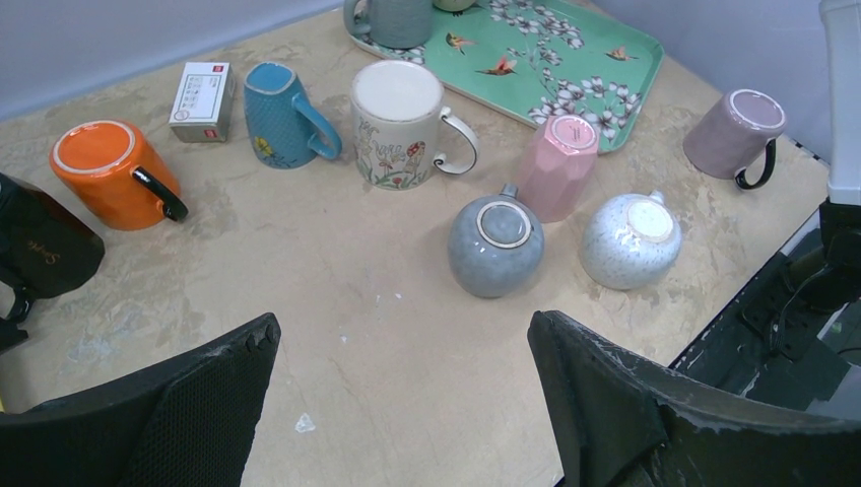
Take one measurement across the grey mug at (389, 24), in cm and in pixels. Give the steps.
Physical size ≈ 12.7 cm
Edge pixels: (345, 24), (432, 24)
Size in the image = 432 − 345 = 87 px
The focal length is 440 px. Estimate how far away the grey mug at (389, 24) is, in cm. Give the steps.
Distance from the camera = focal length × physical size ÷ size in the image = 440 × 12.7 ÷ 87 = 64.2 cm
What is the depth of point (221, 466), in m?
0.108
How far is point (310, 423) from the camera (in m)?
0.391
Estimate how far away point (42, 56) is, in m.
0.529
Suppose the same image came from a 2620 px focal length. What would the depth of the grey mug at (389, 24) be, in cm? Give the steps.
Distance from the camera = focal length × physical size ÷ size in the image = 2620 × 12.7 ÷ 87 = 382.5 cm
